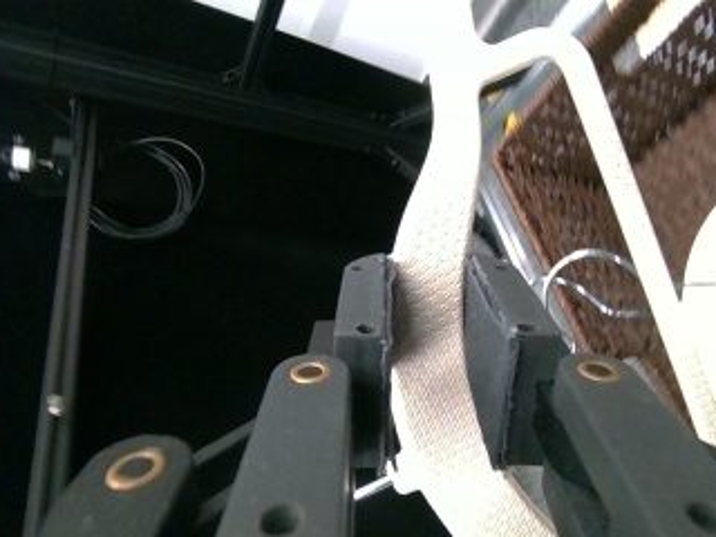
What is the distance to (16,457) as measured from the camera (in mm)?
772

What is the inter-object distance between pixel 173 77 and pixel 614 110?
979mm

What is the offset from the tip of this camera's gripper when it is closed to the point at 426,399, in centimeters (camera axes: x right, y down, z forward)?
(-0.1, 1.8, -1.8)

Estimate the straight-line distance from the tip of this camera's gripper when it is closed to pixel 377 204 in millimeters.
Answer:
1255

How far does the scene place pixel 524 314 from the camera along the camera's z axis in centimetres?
8.1

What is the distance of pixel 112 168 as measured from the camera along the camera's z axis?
1058 millimetres

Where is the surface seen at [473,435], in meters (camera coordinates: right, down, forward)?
(0.023, 0.033, 0.094)

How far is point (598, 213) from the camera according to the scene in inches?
13.53

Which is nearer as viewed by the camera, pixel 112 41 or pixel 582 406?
pixel 582 406

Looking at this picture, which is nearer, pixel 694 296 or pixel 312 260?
pixel 694 296

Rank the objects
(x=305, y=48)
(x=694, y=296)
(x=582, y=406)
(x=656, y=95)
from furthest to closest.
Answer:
(x=305, y=48)
(x=656, y=95)
(x=694, y=296)
(x=582, y=406)

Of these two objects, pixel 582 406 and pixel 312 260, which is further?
pixel 312 260

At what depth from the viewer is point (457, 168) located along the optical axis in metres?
0.093

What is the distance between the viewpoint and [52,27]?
0.991 meters

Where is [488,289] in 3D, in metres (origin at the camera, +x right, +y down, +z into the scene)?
(0.025, 0.004, 0.090)

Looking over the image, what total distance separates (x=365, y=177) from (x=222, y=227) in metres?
0.421

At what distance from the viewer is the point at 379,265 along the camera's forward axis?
0.316ft

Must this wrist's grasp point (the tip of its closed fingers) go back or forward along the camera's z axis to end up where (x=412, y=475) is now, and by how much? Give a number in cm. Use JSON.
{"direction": "back", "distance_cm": 1.8}

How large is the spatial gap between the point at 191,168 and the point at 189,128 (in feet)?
0.298

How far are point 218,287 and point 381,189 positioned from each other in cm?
54.4

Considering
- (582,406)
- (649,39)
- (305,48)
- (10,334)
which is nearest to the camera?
(582,406)

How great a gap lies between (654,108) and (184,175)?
0.982 meters

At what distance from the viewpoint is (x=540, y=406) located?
0.077 meters

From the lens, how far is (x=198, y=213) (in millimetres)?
1115

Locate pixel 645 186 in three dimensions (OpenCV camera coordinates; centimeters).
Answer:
(21.0, -6.0, 34.3)

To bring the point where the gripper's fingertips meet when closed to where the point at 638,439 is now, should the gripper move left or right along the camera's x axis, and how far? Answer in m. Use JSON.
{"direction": "right", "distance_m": 0.018}

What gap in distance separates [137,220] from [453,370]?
3.525 feet
